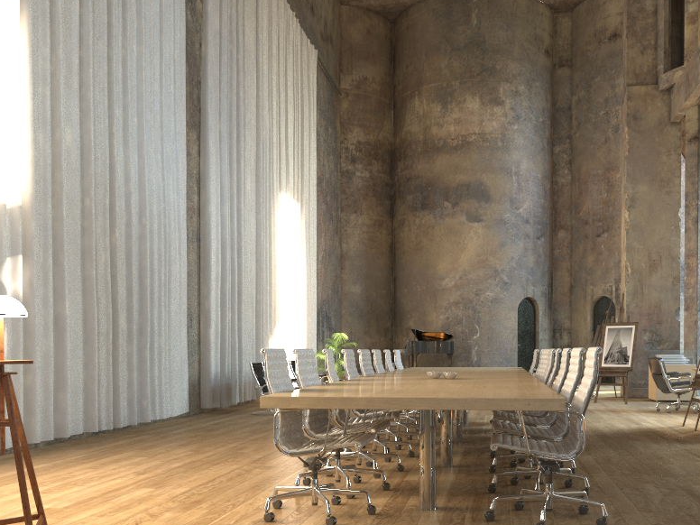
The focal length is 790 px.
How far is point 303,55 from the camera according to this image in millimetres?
19875

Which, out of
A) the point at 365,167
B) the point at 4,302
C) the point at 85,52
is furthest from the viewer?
the point at 365,167

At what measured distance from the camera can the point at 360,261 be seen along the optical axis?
24.8 metres

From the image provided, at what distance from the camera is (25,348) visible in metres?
7.90

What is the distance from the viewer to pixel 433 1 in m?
24.9

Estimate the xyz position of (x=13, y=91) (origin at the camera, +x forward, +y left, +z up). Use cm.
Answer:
(795, 322, 161)

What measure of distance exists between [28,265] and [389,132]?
1914 centimetres

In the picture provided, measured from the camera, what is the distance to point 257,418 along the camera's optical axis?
11760 mm

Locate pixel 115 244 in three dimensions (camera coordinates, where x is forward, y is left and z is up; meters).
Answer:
(9.80, 2.85, 0.21)

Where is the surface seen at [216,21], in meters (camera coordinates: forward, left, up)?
(13.80, 2.19, 3.93)

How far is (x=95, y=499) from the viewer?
526cm

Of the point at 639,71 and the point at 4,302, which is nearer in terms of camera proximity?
the point at 4,302

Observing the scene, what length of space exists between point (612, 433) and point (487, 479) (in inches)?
156

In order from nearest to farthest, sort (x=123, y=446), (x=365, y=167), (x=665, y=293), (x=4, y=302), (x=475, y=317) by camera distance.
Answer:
(x=4, y=302) → (x=123, y=446) → (x=665, y=293) → (x=475, y=317) → (x=365, y=167)

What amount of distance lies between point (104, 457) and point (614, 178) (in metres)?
19.5

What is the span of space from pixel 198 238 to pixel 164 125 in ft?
7.09

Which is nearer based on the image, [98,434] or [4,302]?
[4,302]

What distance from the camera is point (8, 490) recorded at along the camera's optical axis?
222 inches

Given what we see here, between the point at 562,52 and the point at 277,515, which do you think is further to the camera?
the point at 562,52

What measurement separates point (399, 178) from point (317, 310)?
633 cm

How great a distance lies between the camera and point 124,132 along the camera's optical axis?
10307mm

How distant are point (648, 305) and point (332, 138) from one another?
1091 centimetres

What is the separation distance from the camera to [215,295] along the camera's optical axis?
13.2 m
